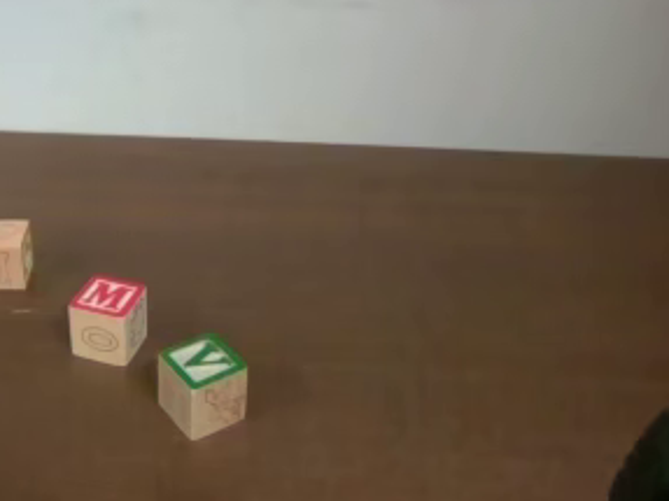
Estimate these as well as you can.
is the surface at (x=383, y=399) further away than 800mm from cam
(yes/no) no
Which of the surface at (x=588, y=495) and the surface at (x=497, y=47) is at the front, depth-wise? the surface at (x=588, y=495)
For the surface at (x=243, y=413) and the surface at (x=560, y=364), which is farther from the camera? the surface at (x=560, y=364)
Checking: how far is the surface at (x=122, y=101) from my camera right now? 590mm
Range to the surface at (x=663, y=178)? 633mm
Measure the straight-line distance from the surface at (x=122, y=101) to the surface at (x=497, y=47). 293mm
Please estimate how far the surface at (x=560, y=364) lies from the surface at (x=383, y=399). 100mm
